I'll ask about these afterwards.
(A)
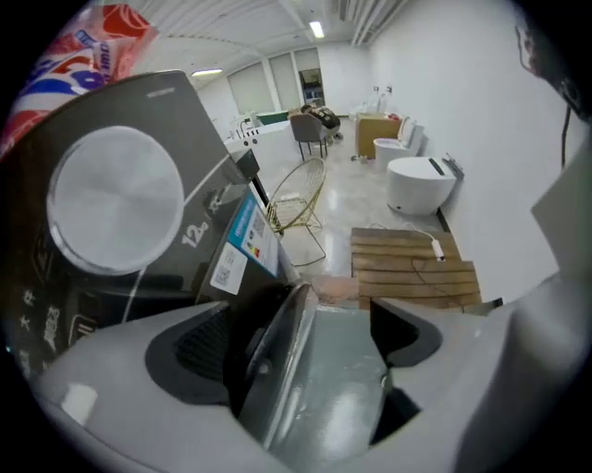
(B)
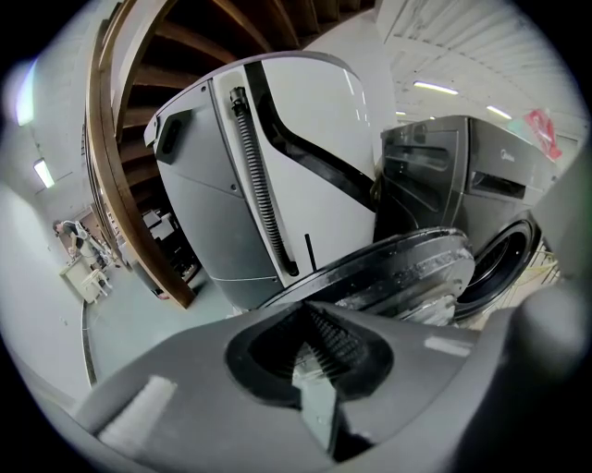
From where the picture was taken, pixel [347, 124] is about 25 cm away.
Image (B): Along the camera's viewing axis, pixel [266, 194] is 30 cm out.
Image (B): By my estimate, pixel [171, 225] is 99 cm from the camera.
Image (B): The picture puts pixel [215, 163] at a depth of 26 cm.
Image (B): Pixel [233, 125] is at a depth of 23 cm.
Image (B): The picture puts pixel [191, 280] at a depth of 108 cm.
